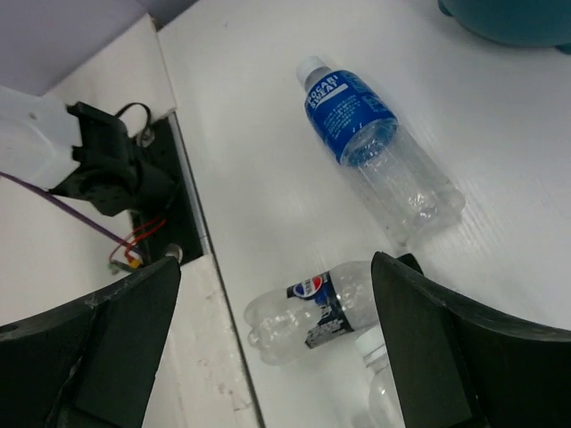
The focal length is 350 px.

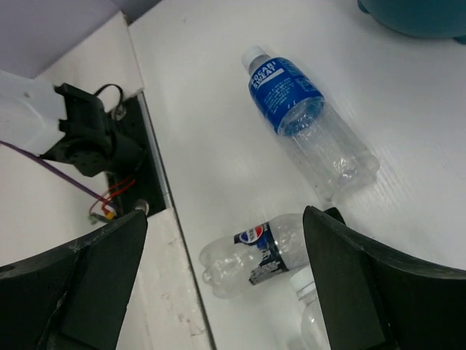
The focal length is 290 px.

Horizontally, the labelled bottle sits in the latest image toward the right.
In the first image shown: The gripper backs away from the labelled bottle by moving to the left.
